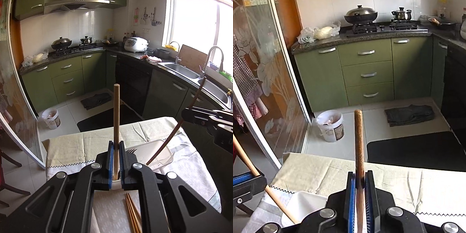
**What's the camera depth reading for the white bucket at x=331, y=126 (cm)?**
about 151 cm

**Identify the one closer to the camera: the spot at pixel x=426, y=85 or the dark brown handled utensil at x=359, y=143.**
the dark brown handled utensil at x=359, y=143

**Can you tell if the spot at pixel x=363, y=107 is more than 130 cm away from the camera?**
yes

